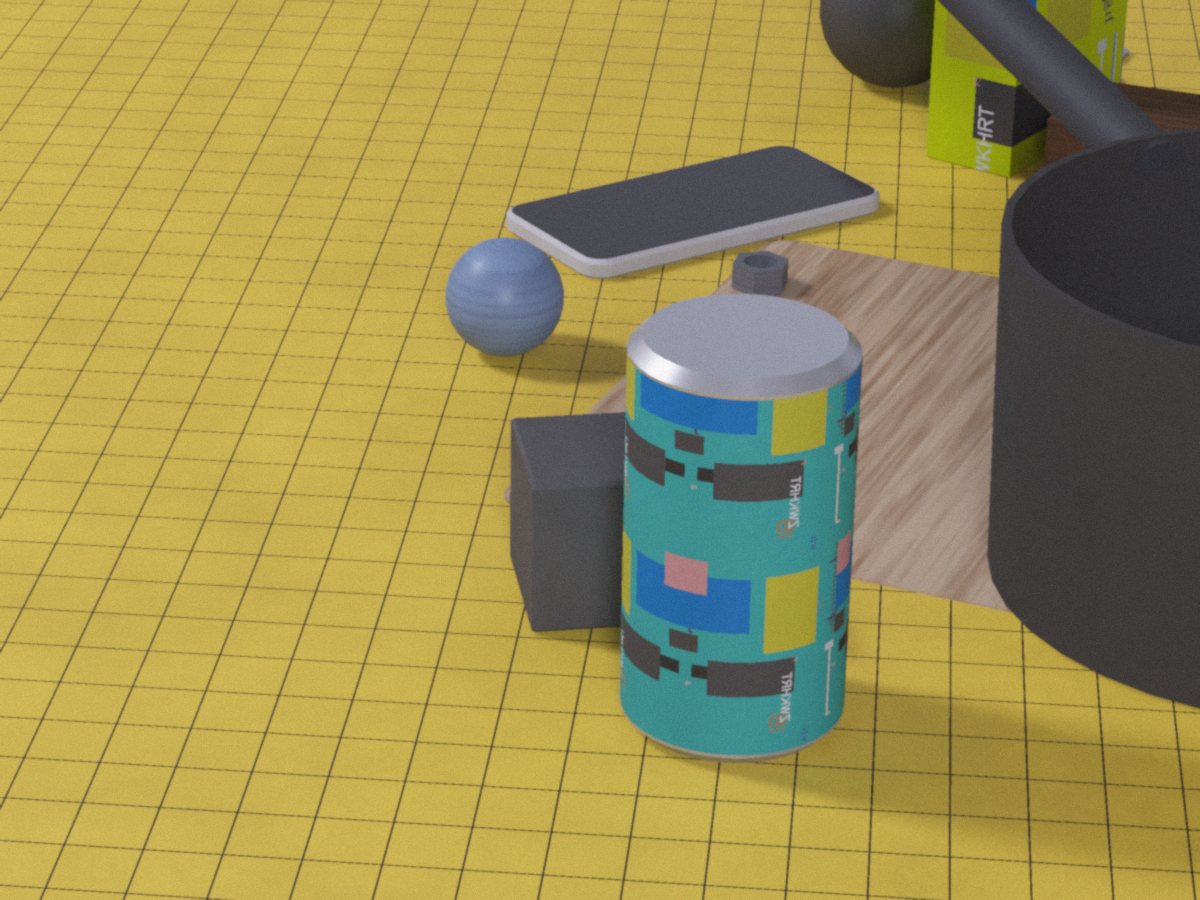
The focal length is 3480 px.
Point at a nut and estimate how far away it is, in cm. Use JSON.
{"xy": [760, 273], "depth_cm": 130.2}
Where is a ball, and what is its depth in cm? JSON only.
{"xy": [504, 297], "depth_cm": 122.9}
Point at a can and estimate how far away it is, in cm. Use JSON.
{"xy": [738, 525], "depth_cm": 96.3}
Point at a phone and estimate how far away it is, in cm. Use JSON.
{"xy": [691, 211], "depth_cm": 136.3}
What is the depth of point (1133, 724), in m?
1.02
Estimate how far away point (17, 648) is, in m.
1.06
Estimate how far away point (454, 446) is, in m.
1.19
